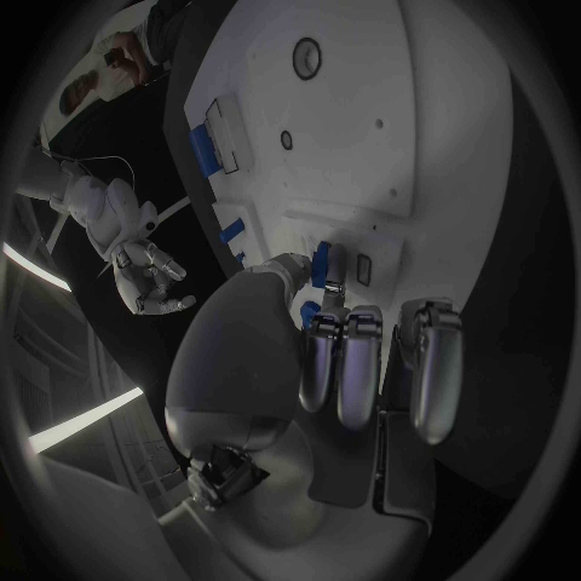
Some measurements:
### how much further back is the spot at pixel (236, 191) compared to the spot at pixel (430, 263)
Use mm. Just the number.
134

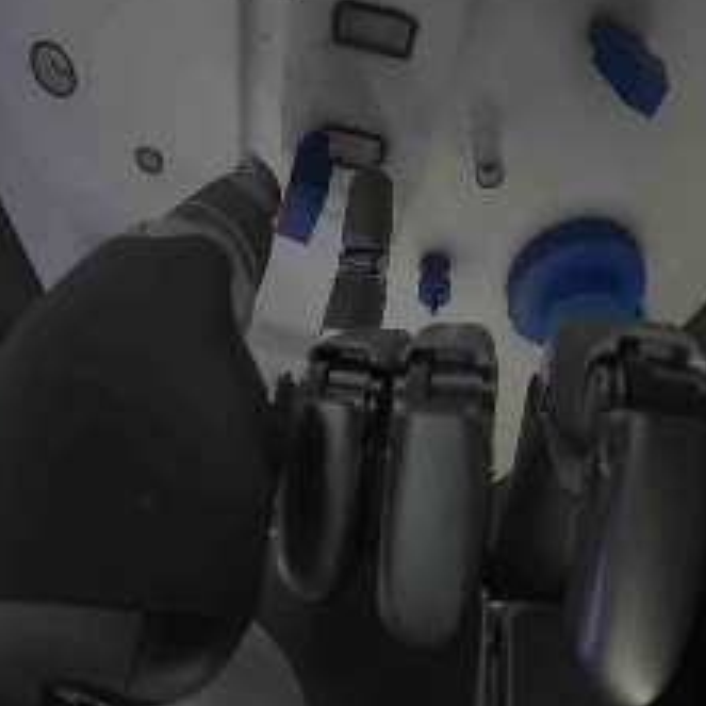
### how much further back is the spot at pixel (416, 285) compared to the spot at pixel (110, 103)
Use mm. Just the number.
65

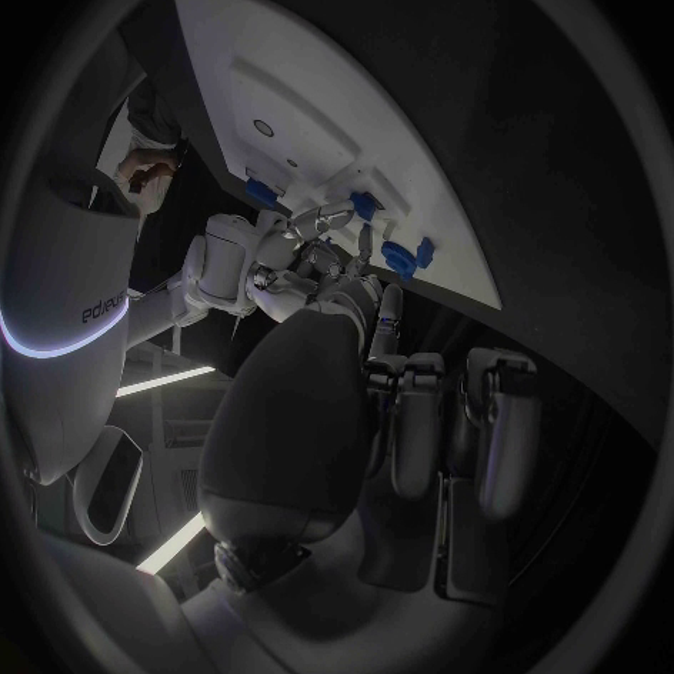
### how much further back is the spot at pixel (187, 409) compared to the spot at pixel (380, 223)
Use mm. Just the number.
1833

